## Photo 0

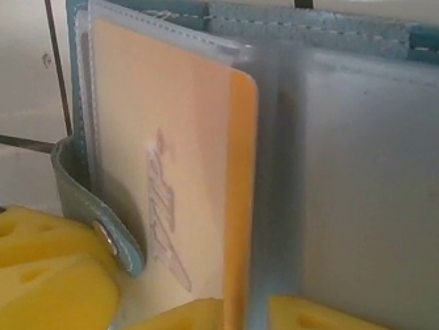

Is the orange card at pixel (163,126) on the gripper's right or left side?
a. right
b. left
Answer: b
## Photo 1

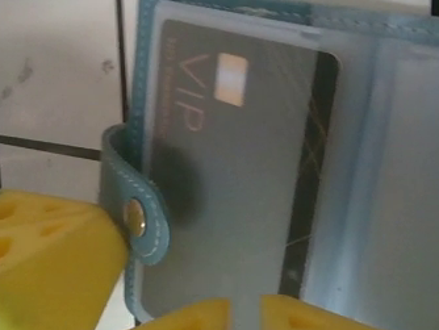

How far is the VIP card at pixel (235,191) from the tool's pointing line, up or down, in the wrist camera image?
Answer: 0.006 meters up
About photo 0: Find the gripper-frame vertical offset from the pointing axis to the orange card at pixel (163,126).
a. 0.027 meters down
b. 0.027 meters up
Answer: b
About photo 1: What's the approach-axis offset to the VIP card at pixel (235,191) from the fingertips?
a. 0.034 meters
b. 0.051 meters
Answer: a
